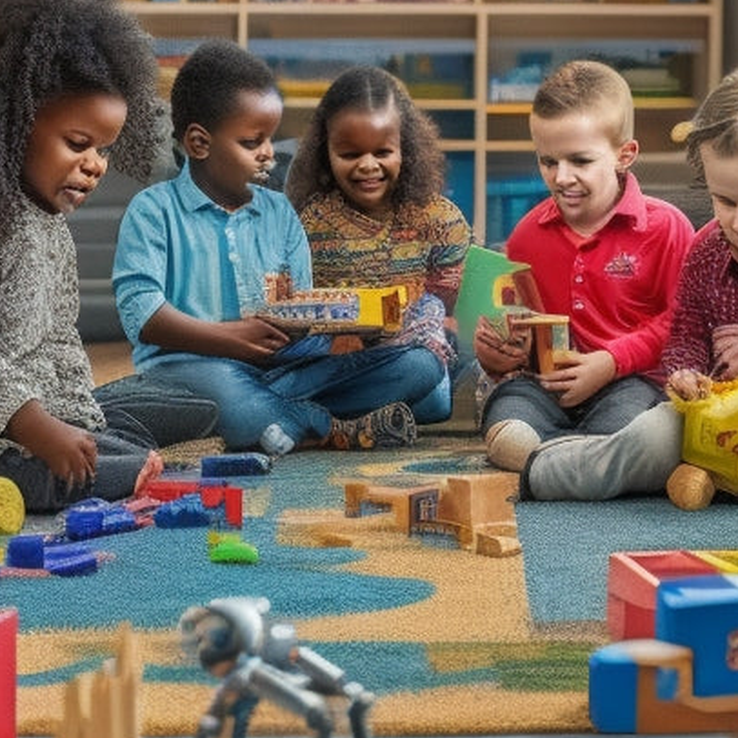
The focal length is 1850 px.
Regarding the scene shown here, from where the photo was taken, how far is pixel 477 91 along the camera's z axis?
5187 millimetres

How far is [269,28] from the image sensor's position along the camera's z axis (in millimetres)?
5274

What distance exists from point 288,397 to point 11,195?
816 millimetres

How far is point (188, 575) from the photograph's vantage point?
189 centimetres

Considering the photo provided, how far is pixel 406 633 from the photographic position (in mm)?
1636

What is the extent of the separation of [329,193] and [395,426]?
0.47 meters

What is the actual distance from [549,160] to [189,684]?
1.51m

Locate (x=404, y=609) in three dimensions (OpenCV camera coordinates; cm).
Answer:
(3, 22, 173)

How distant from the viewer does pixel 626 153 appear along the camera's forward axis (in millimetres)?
2854

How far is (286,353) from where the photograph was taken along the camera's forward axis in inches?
118

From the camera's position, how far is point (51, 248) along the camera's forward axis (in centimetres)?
237

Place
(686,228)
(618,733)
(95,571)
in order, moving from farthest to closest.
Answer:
(686,228), (95,571), (618,733)

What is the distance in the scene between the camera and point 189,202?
295 centimetres

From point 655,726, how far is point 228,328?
1.53 metres

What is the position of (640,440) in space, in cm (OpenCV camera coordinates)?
(35, 9, 237)

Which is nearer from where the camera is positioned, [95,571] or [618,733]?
[618,733]

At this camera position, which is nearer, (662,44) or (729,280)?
(729,280)

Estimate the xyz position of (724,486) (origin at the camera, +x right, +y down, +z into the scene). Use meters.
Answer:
(0.46, 0.15, 2.37)

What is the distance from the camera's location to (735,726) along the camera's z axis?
128 centimetres

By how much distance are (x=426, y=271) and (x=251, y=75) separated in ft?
1.47

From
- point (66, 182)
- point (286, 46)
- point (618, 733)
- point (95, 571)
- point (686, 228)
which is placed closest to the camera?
point (618, 733)

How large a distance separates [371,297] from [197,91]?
490 millimetres

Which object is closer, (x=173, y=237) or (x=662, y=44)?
(x=173, y=237)
